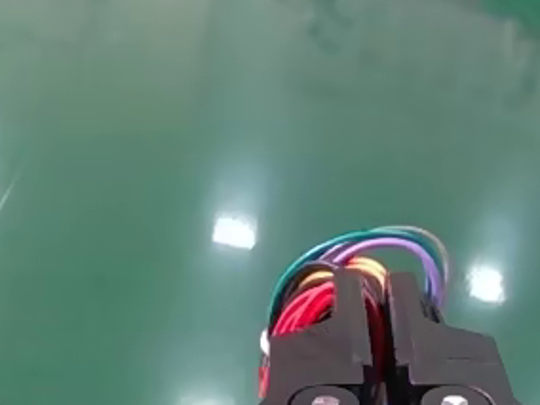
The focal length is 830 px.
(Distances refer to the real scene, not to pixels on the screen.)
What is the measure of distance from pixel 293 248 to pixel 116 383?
2.384 ft

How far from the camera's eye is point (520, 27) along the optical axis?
4.483 metres

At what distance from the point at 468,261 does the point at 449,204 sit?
0.314 m

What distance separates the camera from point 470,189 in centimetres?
283.2

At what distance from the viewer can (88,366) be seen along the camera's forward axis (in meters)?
1.788

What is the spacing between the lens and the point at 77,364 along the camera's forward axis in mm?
1784

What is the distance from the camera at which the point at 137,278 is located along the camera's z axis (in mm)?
2069

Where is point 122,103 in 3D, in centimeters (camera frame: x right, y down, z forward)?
(-48.3, -32.1, 283.9)

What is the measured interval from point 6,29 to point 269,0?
131.9 cm

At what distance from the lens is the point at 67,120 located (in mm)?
2660

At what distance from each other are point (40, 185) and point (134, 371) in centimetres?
74.6

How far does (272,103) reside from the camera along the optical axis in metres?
3.068

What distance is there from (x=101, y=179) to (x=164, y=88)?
2.231ft

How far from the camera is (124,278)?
2.060 metres

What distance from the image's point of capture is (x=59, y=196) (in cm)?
230.0

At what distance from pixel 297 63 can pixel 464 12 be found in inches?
58.26

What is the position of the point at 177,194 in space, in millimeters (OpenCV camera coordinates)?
(-260, -17, 2421)

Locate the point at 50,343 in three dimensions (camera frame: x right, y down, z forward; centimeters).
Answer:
(-47.7, 31.0, 182.4)
